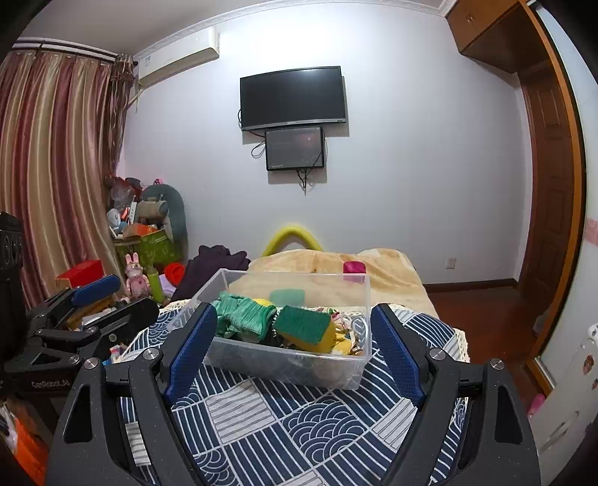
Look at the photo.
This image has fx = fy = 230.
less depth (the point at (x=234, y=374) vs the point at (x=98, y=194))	the point at (x=234, y=374)
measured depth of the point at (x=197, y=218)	5.9ft
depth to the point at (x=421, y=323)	1.0ft
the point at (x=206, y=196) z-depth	5.7ft
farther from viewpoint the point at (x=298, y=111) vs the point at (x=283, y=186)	the point at (x=283, y=186)
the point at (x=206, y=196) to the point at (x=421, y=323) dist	5.8ft
